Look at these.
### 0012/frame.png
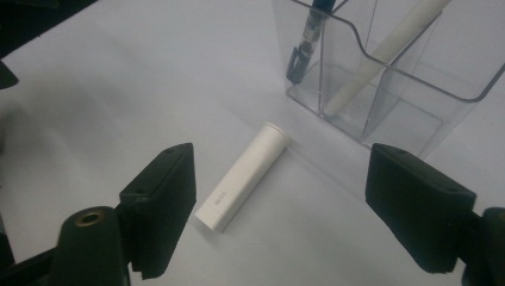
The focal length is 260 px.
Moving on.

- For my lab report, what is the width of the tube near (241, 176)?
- 2.2 cm.
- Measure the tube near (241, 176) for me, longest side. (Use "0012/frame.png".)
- 8.9 cm.
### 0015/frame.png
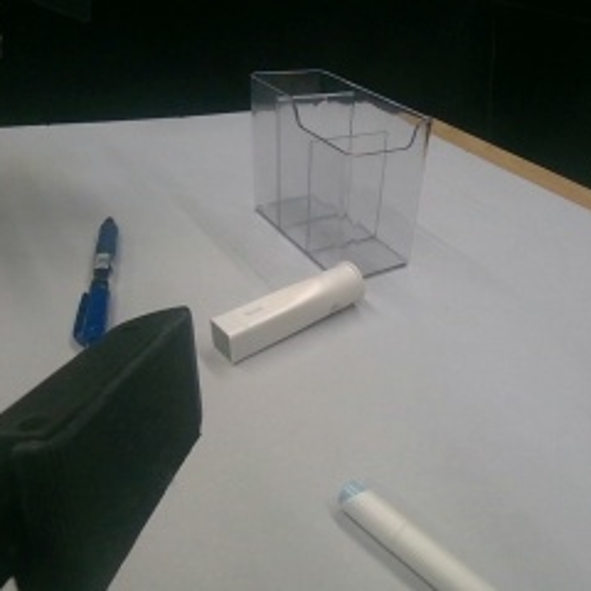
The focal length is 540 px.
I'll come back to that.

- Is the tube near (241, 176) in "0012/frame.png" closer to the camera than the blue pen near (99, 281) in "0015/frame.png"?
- Yes.
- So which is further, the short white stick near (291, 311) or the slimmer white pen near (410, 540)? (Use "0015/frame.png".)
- The short white stick.
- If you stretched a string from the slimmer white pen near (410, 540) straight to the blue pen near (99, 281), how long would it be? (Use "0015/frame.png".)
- 22.3 cm.
